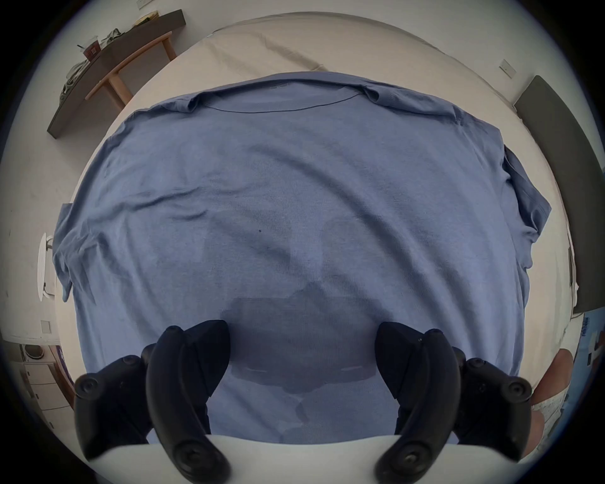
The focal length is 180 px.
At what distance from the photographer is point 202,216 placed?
11.1 cm

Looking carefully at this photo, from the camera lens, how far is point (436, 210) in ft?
0.362

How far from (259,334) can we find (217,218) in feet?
0.262

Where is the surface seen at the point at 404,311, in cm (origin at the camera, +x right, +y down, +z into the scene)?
(6.5, 4.4, 9.7)

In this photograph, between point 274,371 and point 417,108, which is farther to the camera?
point 417,108

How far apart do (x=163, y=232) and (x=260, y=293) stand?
3.48 inches

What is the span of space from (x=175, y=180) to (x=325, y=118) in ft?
0.453

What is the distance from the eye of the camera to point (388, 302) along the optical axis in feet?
0.323

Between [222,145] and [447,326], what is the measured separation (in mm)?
227

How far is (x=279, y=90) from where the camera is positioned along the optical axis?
143 mm

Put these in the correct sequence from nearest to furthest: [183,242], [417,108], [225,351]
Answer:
[225,351], [183,242], [417,108]

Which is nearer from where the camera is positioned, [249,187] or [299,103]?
[249,187]

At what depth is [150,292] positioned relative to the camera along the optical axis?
0.098 m

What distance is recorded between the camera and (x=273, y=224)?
0.356 ft

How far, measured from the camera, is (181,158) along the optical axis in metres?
0.123

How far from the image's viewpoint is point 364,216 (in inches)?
4.29

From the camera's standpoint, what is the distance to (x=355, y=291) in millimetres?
101

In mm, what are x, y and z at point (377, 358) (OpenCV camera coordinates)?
(45, 71, 89)

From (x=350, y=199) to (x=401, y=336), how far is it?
0.087m

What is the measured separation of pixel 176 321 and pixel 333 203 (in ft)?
0.442

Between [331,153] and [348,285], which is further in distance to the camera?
[331,153]

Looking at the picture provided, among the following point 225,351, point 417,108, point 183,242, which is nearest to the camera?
point 225,351

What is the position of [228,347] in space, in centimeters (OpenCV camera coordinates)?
(-4.5, 6.4, 9.1)
